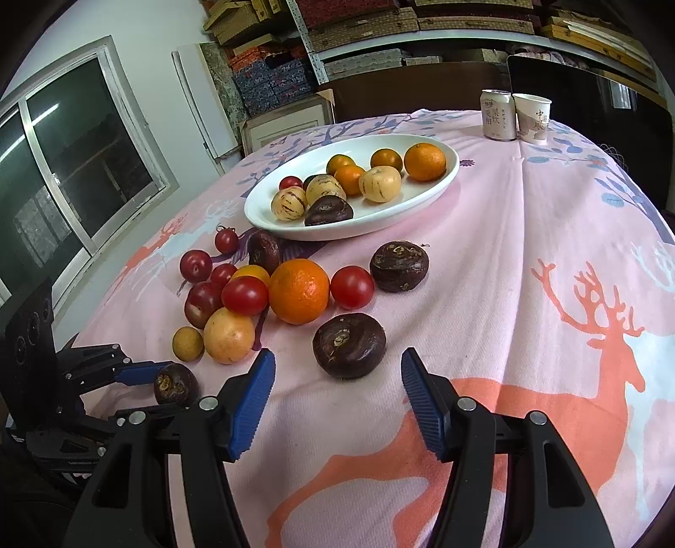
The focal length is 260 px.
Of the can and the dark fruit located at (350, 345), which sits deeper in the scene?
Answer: The can
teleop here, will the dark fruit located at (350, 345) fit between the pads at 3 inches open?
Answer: Yes
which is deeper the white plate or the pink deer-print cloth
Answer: The white plate
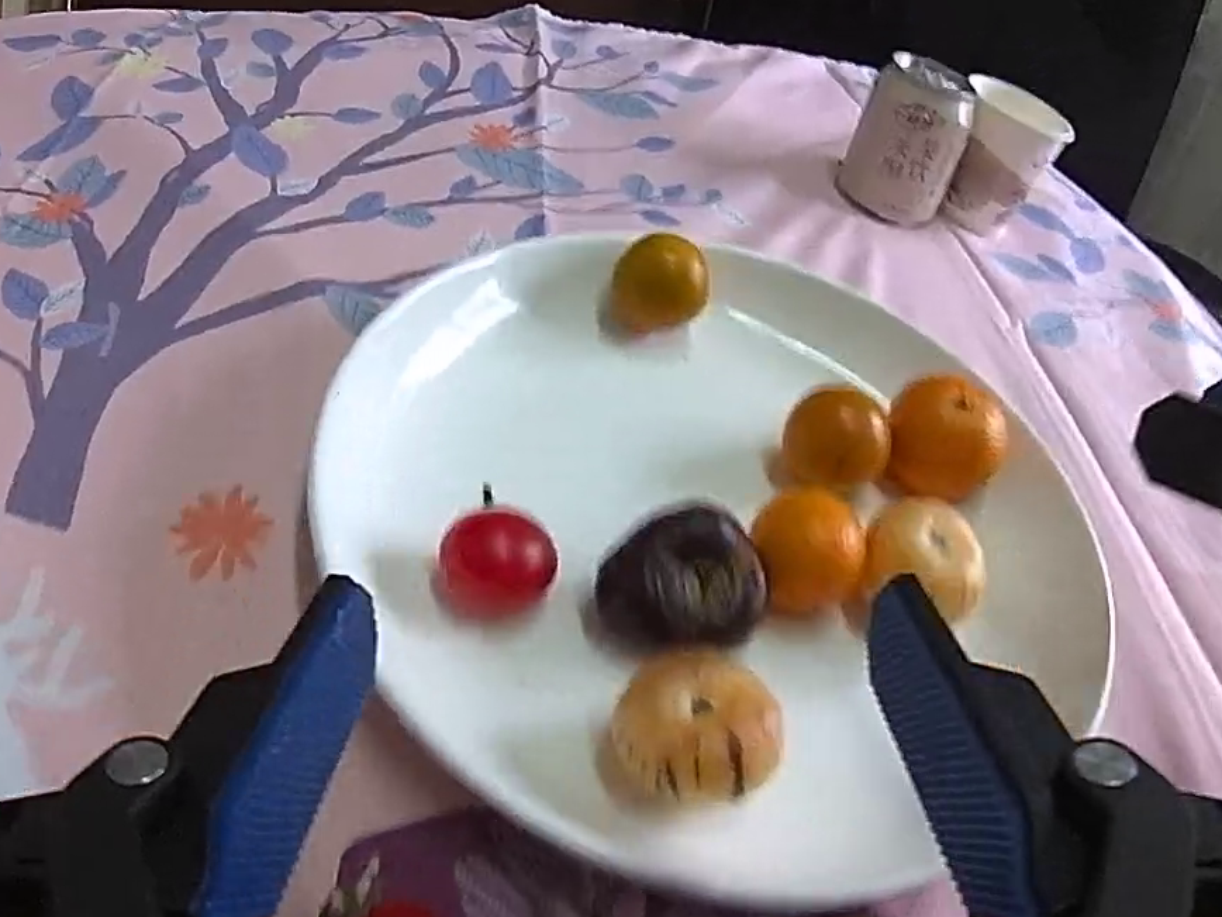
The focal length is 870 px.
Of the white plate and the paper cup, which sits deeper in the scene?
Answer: The paper cup
